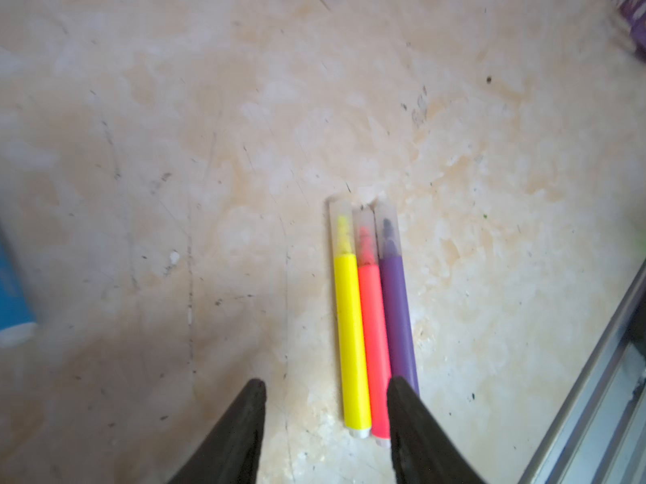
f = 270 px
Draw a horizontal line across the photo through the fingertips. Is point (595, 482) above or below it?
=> below
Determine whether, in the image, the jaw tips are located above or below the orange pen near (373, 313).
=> below
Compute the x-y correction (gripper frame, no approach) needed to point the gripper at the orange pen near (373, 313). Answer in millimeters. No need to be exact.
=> right: 30 millimetres, down: 27 millimetres
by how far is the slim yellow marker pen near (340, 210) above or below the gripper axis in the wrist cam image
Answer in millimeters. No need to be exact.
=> up: 20 millimetres
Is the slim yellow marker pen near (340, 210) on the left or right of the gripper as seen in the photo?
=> right
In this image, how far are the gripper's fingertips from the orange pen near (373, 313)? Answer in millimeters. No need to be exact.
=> 81 millimetres
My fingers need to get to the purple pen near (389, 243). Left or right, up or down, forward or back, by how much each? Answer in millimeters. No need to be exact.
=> right: 44 millimetres, up: 2 millimetres, forward: 102 millimetres
